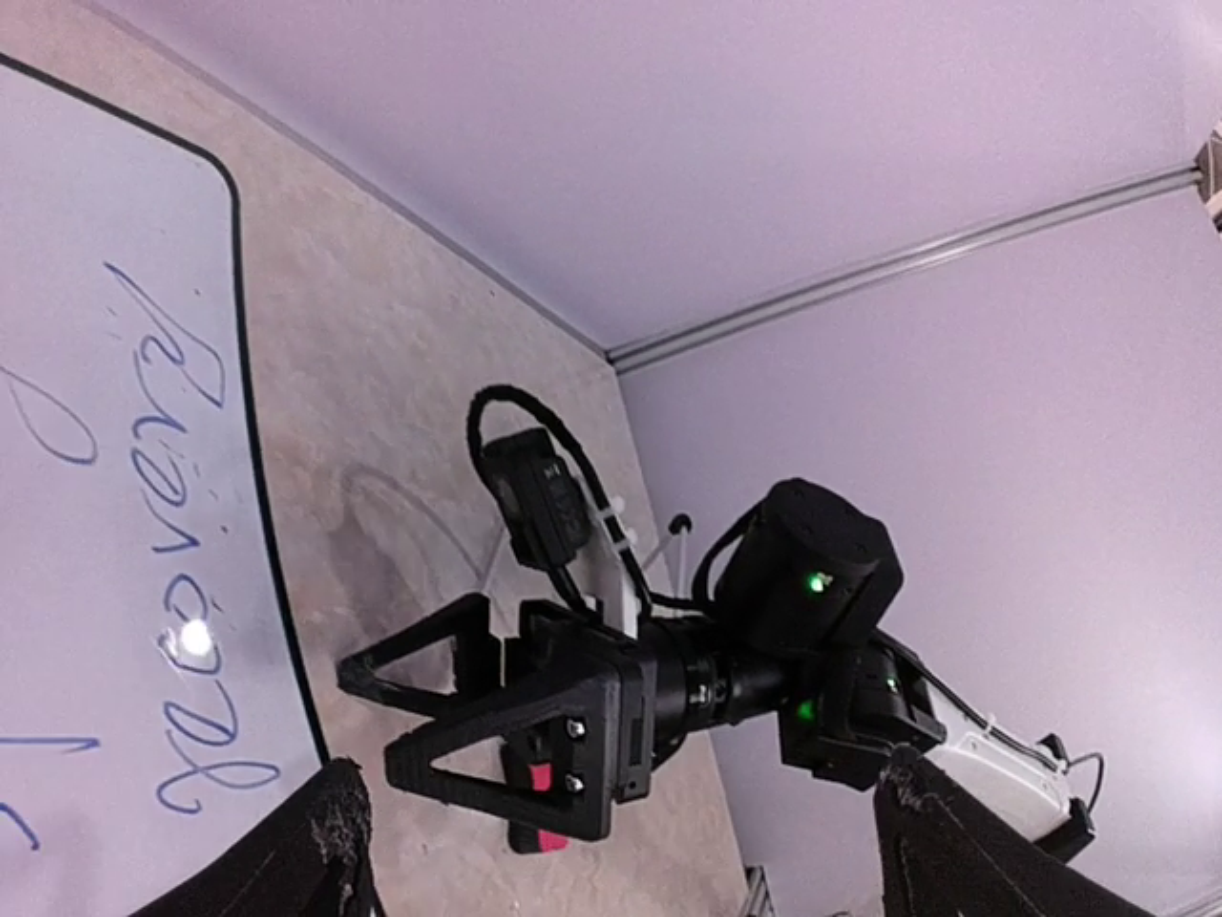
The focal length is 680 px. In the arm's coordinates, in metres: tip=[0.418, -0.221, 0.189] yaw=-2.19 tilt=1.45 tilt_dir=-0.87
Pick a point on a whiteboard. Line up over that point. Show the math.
Whiteboard: pixel (146, 753)
Spot straight below the gripper: (104, 816)
Error right in the image: about 0.008 m
Error up in the image: about 0.028 m
Image right, in the arm's axes = (cos(yaw), sin(yaw)) = (cos(-2.19), sin(-2.19)) = (-0.580, -0.814)
Image up, in the arm's axes = (-sin(yaw), cos(yaw)) = (0.814, -0.580)
Move = error right * image right + error up * image up = 0.008 * (-0.580, -0.814) + 0.028 * (0.814, -0.580) = (0.018, -0.023) m
Target = tip + move = (0.418, -0.221) + (0.018, -0.023) = (0.436, -0.244) m
Length of the move = sqrt(0.018^2 + (-0.023)^2) = 0.029 m
Already lined up (within 0.02 m)? 0.029 >= 0.02, so no
